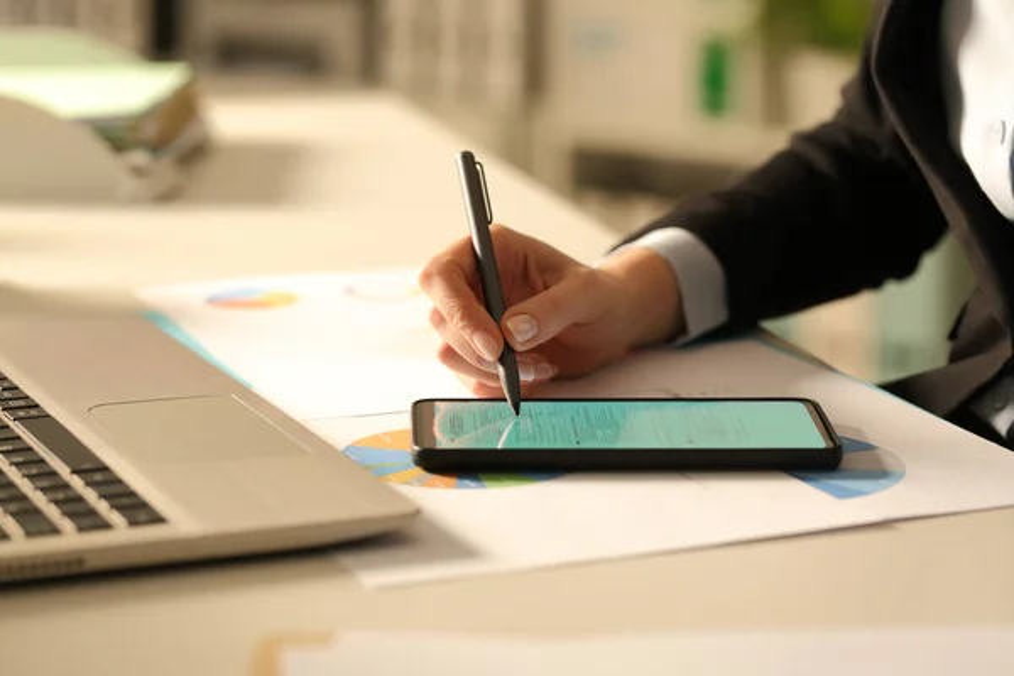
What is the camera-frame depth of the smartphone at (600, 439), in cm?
98.1
